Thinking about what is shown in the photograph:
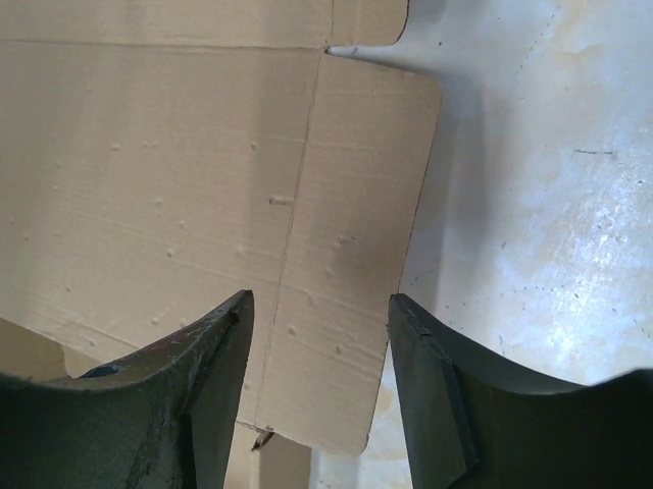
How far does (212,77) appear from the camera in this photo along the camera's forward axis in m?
0.195

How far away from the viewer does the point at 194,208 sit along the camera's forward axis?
0.669ft

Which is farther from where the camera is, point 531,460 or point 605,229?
point 605,229

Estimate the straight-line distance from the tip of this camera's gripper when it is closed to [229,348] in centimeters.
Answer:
4.6

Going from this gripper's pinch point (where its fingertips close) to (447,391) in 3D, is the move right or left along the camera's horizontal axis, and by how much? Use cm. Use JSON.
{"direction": "right", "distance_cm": 2.8}

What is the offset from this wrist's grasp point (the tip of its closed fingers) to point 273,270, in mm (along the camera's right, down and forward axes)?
(-21, -9, 43)

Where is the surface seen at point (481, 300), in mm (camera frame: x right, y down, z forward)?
(73, 25, 187)

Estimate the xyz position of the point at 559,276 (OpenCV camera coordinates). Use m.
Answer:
(0.099, 0.012, 0.169)

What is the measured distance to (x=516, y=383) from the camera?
6.5cm

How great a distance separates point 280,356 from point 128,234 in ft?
0.358

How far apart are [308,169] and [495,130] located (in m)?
0.080

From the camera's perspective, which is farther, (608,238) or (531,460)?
(608,238)

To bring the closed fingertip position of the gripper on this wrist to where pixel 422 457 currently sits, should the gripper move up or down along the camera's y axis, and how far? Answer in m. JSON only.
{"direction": "down", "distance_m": 0.032}

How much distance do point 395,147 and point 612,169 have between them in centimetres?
8.2

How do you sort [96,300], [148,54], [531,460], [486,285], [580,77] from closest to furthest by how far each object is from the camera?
[531,460] → [580,77] → [486,285] → [148,54] → [96,300]

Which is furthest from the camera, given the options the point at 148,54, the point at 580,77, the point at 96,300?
the point at 96,300

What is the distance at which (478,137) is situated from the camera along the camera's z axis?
0.163 m

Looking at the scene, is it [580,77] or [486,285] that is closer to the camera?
[580,77]

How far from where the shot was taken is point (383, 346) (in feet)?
0.581

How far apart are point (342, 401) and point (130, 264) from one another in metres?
0.136

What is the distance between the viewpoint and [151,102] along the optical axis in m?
0.210

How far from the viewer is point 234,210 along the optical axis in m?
0.196

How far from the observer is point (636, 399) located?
37 mm

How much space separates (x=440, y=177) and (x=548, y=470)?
0.458 ft

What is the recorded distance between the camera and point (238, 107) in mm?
192

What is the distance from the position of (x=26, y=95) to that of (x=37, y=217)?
0.077m

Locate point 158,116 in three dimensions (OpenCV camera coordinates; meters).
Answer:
(-0.088, -0.069, 0.208)
